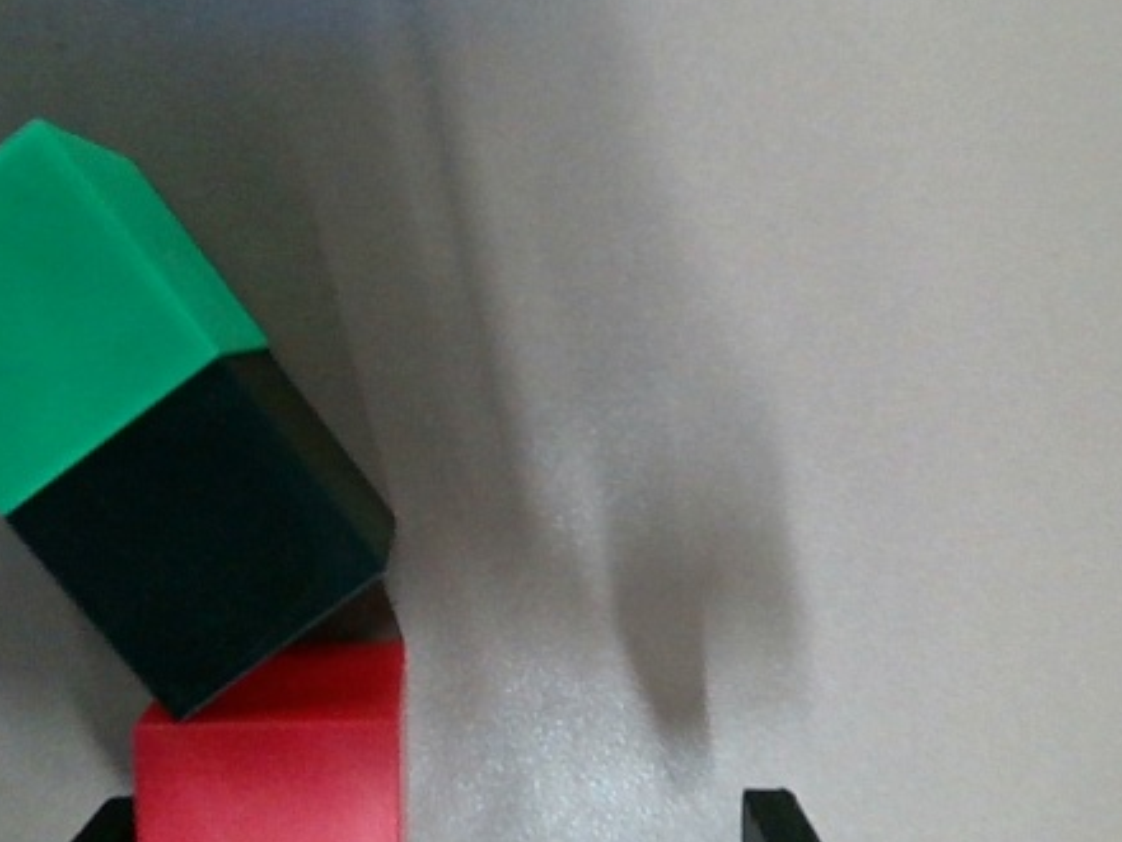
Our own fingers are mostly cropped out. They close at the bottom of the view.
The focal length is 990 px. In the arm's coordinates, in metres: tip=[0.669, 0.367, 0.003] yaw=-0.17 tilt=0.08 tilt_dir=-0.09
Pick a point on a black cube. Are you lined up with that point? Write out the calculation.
Black cube: at (207, 538)
Spot straight below the gripper: (452, 803)
Offset right in the image ≈ -0.031 m
Offset up in the image ≈ 0.054 m
Image right, in the arm's axes = (cos(yaw), sin(yaw)) = (cos(-0.17), sin(-0.17)) = (0.986, -0.169)
Image up, in the arm's axes = (-sin(yaw), cos(yaw)) = (0.169, 0.986)
Move = offset right * image right + offset up * image up = -0.031 * (0.986, -0.169) + 0.054 * (0.169, 0.986) = (-0.021, 0.058) m
New position = tip + move = (0.669, 0.367) + (-0.021, 0.058) = (0.648, 0.425) m
Length of the move = sqrt((-0.021)^2 + 0.058^2) = 0.062 m
Lined up (within 0.02 m)? 0.062 >= 0.02, so no
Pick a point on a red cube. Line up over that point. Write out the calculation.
Red cube: at (270, 833)
Spot straight below the gripper: (452, 803)
Offset right in the image ≈ -0.025 m
Offset up in the image ≈ 0.013 m (measured in the arm's xy plane; from this camera angle, the point appears below the landing spot)
Image right, in the arm's axes = (cos(yaw), sin(yaw)) = (cos(-0.17), sin(-0.17)) = (0.986, -0.169)
Image up, in the arm's axes = (-sin(yaw), cos(yaw)) = (0.169, 0.986)
Move = offset right * image right + offset up * image up = -0.025 * (0.986, -0.169) + 0.013 * (0.169, 0.986) = (-0.022, 0.017) m
New position = tip + move = (0.669, 0.367) + (-0.022, 0.017) = (0.647, 0.384) m
Length of the move = sqrt((-0.022)^2 + 0.017^2) = 0.028 m
Lined up before the move (within 0.02 m)? 0.028 >= 0.02, so no
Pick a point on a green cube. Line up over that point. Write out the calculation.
Green cube: at (29, 324)
Spot straight below the gripper: (452, 803)
Offset right in the image ≈ -0.050 m
Offset up in the image ≈ 0.080 m
Image right, in the arm's axes = (cos(yaw), sin(yaw)) = (cos(-0.17), sin(-0.17)) = (0.986, -0.169)
Image up, in the arm's axes = (-sin(yaw), cos(yaw)) = (0.169, 0.986)
Move = offset right * image right + offset up * image up = -0.050 * (0.986, -0.169) + 0.080 * (0.169, 0.986) = (-0.036, 0.087) m
New position = tip + move = (0.669, 0.367) + (-0.036, 0.087) = (0.633, 0.454) m
Length of the move = sqrt((-0.036)^2 + 0.087^2) = 0.094 m
Lined up before the move (within 0.02 m)? 0.094 >= 0.02, so no
